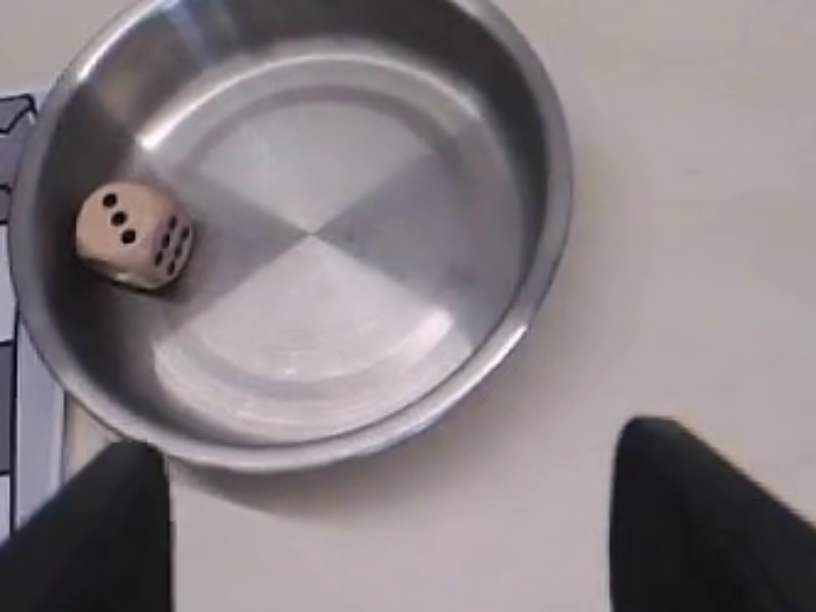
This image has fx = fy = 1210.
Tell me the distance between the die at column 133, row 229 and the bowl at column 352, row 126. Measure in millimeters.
Close to 86 mm.
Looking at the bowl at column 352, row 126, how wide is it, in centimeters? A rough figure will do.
The bowl at column 352, row 126: about 18 cm.
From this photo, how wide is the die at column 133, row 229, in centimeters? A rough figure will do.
The die at column 133, row 229: about 4 cm.
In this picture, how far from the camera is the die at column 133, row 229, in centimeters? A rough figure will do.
Approximately 39 cm.
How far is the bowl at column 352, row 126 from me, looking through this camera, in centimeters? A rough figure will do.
I'd estimate 43 cm.
